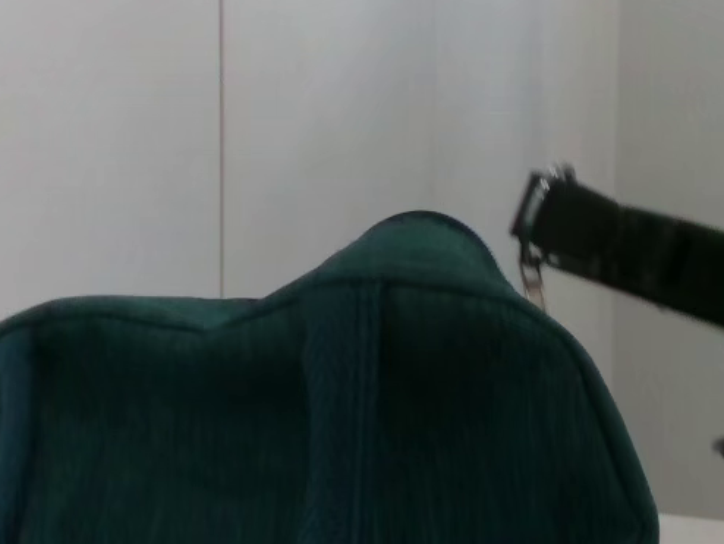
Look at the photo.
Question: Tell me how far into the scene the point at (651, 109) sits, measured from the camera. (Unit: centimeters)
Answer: Its depth is about 156.0 cm.

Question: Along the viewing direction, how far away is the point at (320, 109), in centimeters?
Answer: The point at (320, 109) sits about 77.5 cm away.

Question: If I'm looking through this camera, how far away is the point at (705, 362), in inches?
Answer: 59.4 in.

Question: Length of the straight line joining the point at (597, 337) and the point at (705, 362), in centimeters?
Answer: ~19.4 cm

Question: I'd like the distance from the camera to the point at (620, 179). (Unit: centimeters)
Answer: About 158.4 cm.

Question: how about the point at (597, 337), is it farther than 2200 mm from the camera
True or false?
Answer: False

